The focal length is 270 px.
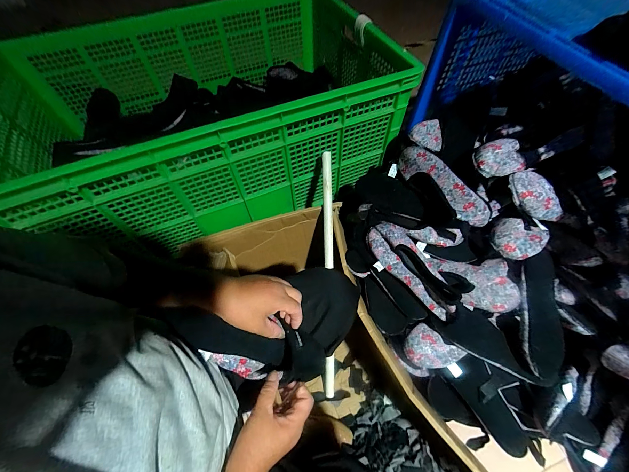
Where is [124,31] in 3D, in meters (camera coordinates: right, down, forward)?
(-0.601, -0.647, 0.842)

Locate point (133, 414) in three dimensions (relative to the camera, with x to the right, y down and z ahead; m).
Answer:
(-0.159, 0.157, 0.234)

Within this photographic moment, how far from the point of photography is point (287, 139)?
648 mm

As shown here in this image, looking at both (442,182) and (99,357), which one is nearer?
(99,357)

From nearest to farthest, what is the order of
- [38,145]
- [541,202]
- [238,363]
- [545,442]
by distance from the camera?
[238,363] < [541,202] < [545,442] < [38,145]

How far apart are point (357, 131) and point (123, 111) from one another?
89.4 centimetres

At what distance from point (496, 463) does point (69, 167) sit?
1170 mm

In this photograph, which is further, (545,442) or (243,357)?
(545,442)

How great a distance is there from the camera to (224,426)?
35.2cm

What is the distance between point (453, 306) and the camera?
526 millimetres

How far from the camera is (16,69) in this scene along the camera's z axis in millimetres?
815

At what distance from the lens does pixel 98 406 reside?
0.693ft

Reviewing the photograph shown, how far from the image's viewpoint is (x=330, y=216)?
713 millimetres

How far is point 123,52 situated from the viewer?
0.875 metres

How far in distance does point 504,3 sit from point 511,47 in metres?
0.159

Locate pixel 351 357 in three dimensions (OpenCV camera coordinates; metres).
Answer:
(0.111, 0.361, 0.790)

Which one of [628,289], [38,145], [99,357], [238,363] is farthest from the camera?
[38,145]

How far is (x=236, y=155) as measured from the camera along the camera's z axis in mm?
621

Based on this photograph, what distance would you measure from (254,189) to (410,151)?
0.414 m

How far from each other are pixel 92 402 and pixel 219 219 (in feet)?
1.918

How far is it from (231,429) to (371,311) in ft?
1.280

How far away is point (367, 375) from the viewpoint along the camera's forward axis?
2.501 ft

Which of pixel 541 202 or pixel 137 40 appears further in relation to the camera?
pixel 137 40
